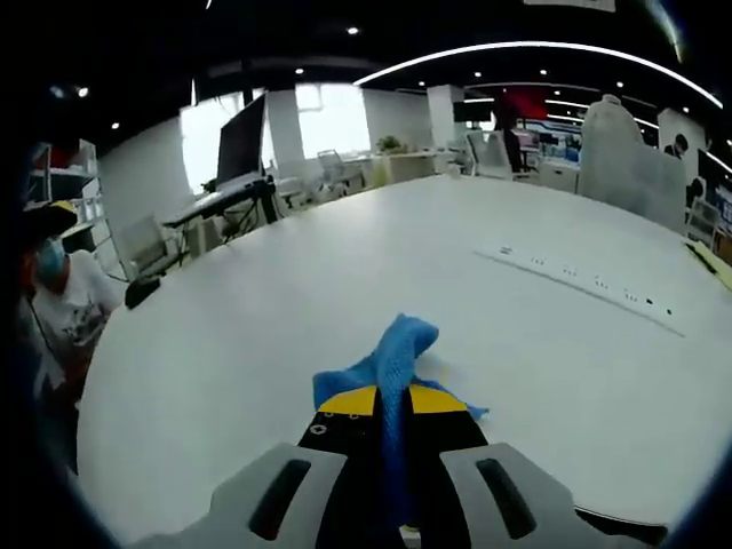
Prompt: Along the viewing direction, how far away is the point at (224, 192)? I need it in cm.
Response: 50.0 cm.

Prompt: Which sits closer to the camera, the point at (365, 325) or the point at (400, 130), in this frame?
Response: The point at (365, 325).

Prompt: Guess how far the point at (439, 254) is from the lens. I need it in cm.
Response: 28.2 cm.

